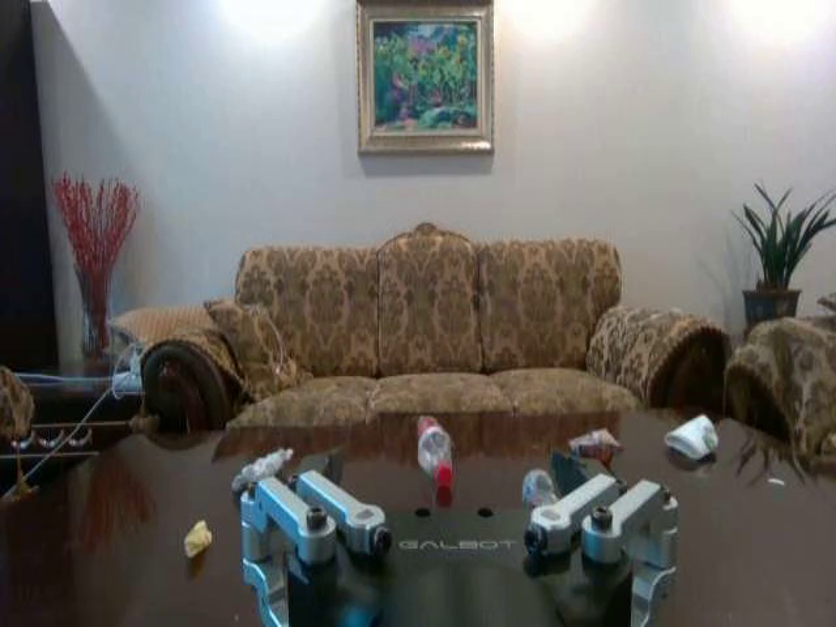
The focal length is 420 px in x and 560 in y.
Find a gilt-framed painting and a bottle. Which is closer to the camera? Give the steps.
Gilt-framed painting: pixel (425, 52), depth ≈ 245.3 cm
Bottle: pixel (439, 450), depth ≈ 86.7 cm
Depths: 86.7 < 245.3
Answer: bottle
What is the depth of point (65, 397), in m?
1.674
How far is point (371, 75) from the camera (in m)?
2.453
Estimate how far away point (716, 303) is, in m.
2.580
